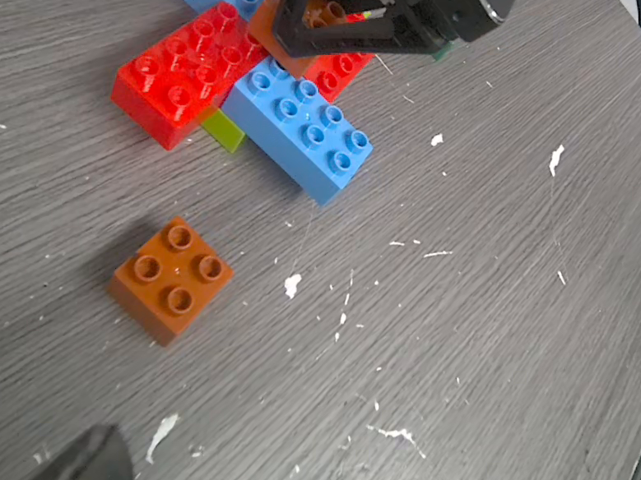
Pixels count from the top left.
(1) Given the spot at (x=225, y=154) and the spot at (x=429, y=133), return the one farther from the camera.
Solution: spot at (x=429, y=133)
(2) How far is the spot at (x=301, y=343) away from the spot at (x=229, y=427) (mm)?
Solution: 44
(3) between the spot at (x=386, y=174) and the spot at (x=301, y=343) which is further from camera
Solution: spot at (x=386, y=174)
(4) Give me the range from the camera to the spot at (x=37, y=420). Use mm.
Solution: 204
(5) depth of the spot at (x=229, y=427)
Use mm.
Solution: 230
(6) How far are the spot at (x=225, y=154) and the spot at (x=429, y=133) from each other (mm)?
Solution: 135
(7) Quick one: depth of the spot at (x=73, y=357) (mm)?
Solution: 215
